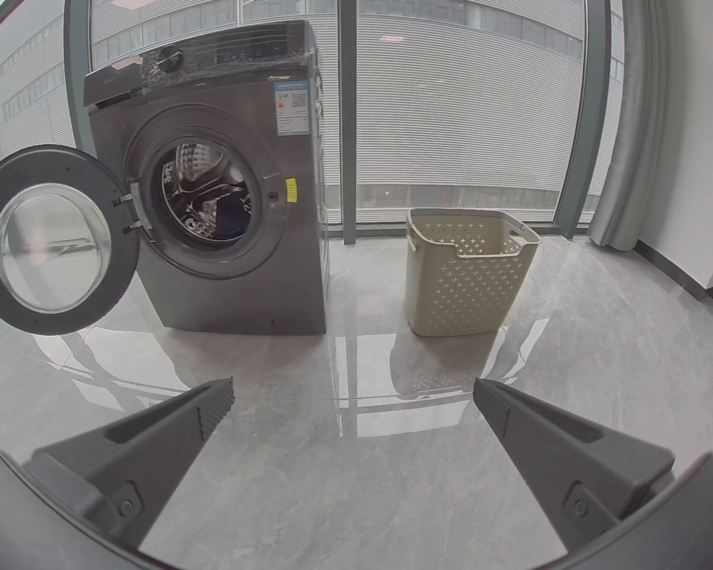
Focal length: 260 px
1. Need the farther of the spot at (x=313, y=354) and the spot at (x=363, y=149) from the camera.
spot at (x=363, y=149)
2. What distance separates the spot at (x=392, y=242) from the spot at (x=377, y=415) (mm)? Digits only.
916
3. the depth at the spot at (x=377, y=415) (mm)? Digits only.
622
